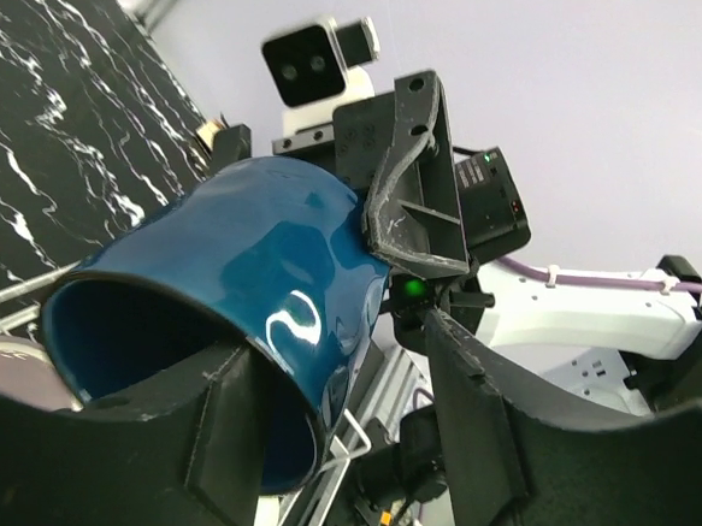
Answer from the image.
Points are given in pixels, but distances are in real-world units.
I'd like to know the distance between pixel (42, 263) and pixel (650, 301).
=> 0.514 m.
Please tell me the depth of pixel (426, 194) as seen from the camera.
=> 0.221 m.
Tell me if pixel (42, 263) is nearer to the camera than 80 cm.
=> Yes.
